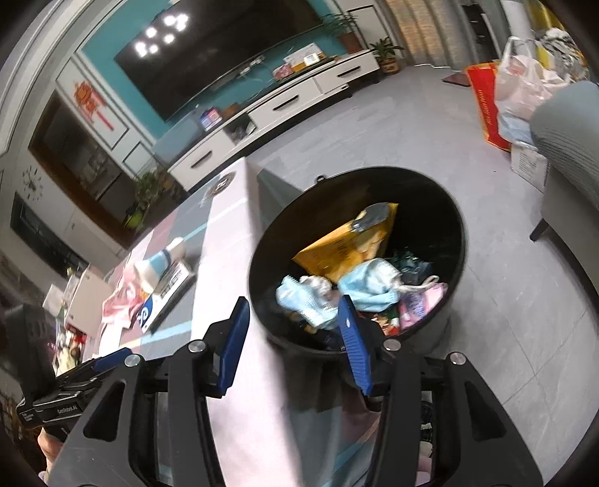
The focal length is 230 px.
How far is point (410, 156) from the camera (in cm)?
87.2
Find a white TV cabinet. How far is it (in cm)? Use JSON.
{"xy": [281, 112], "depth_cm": 165.1}
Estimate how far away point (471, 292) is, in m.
0.455
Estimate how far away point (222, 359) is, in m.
0.072
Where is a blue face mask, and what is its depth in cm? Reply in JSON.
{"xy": [371, 281], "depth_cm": 26.0}
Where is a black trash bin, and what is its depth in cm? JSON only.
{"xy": [461, 225], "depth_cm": 15.4}
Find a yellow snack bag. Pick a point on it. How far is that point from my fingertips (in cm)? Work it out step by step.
Where the fingertips would meet: at (298, 306), depth ≈ 12.9 cm
Yellow snack bag: at (348, 244), depth ≈ 28.3 cm
Ahead = object depth - fingertip depth = 28.3 - 12.9 = 15.4 cm
Right of the fingertips ≈ 6.4 cm
Down from the fingertips ≈ -3.5 cm
Total distance = √(ahead² + right² + down²) = √(15.4² + 6.4² + (-3.5)²) = 17.0 cm
